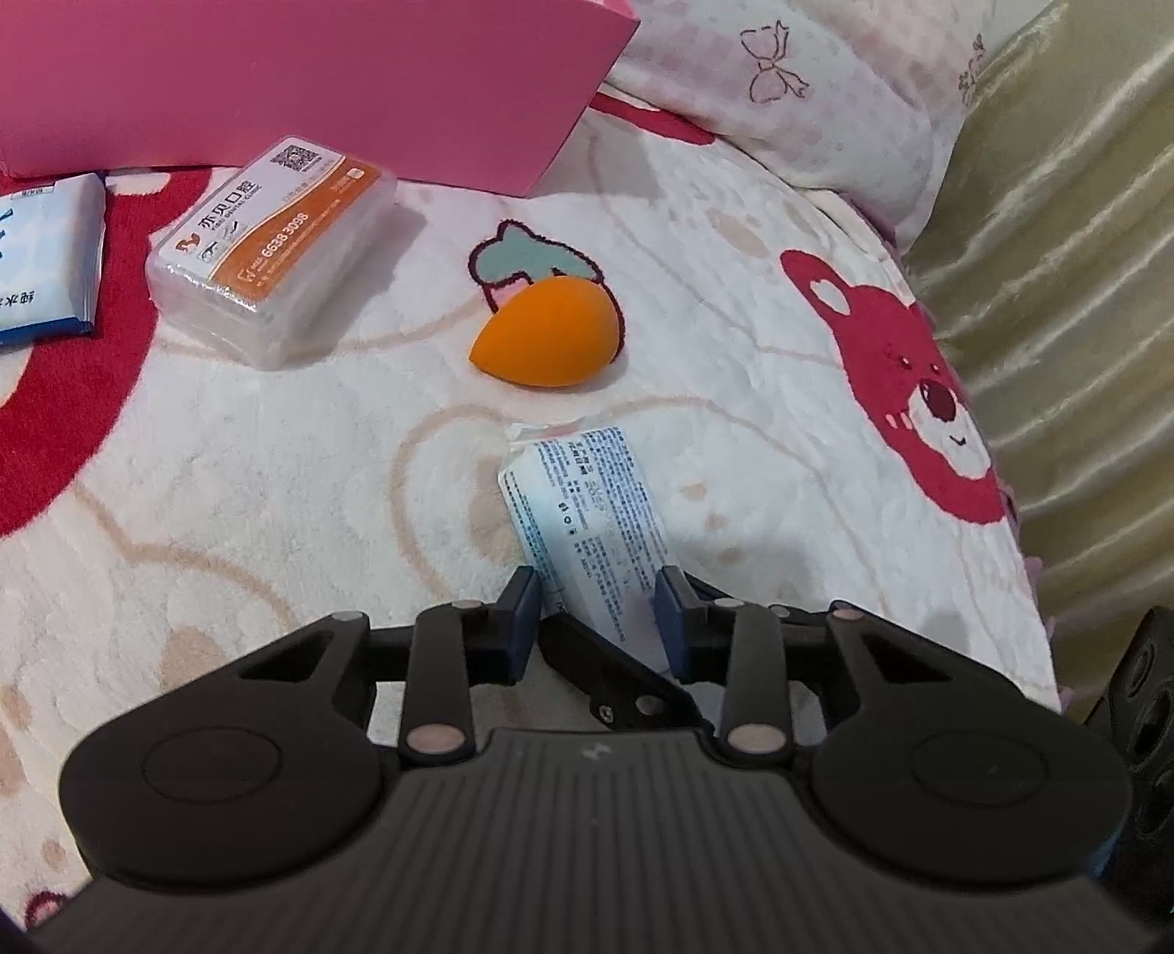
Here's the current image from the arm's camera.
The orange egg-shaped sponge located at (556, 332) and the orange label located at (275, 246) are 100mm apart.
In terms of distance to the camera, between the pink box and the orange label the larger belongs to the pink box.
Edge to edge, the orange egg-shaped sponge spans 50mm.
